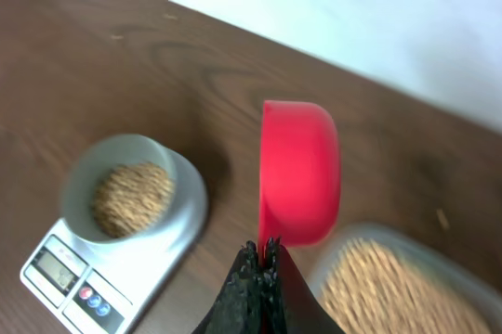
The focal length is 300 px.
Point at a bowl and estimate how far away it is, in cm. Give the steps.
Location: (125, 148)
Edge pixels: (118, 135), (118, 241)
Span in pixels = 241 - 135 = 106 px
True span ~ 11.5 cm
Distance from the camera = focal length * true span / span in pixels = 300 * 11.5 / 106 = 32.5 cm
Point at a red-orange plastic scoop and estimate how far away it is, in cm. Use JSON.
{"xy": [299, 152], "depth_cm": 10.7}
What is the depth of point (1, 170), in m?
0.43
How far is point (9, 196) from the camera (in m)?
0.41
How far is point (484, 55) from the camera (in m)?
0.32
